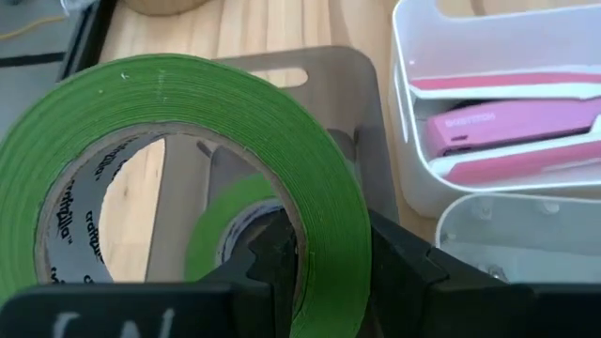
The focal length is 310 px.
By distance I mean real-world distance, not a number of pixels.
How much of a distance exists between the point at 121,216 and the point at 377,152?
0.696 feet

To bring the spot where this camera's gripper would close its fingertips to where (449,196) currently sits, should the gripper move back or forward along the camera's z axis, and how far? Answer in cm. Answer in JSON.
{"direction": "forward", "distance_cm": 3.9}

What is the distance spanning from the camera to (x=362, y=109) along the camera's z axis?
0.256m

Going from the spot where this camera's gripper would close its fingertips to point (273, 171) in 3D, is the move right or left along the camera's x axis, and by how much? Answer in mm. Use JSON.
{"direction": "left", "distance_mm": 18}

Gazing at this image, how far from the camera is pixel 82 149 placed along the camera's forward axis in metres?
0.080

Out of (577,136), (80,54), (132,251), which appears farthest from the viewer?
(80,54)

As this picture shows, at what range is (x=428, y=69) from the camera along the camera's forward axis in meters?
0.237

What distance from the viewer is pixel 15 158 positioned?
0.079 m

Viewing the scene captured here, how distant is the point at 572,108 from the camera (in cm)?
19.6

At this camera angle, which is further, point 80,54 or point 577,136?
point 80,54

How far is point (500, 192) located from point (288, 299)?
11.1 centimetres

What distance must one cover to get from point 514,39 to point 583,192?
13.9 centimetres

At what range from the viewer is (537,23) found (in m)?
0.213

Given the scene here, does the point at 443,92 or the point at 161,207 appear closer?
the point at 443,92

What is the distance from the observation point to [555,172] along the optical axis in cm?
19.8

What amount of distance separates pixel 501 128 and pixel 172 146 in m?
0.254

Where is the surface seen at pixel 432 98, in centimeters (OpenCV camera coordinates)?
(9.2, -5.3, 21.4)

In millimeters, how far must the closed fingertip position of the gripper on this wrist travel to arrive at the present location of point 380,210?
120

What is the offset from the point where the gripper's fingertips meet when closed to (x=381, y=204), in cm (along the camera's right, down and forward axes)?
(4.7, 0.4, 11.3)

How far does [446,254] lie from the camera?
0.070m

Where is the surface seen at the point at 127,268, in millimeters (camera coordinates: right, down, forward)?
(-132, 73, 226)

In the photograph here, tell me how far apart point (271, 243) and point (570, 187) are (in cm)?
14.0

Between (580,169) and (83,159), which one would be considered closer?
(83,159)

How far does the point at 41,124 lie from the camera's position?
3.08 inches

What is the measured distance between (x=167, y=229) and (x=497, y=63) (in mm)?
286

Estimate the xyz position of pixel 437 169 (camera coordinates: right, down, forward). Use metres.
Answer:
(0.086, -0.002, 0.195)

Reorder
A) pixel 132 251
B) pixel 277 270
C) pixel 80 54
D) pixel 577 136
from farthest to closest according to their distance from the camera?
1. pixel 80 54
2. pixel 132 251
3. pixel 577 136
4. pixel 277 270
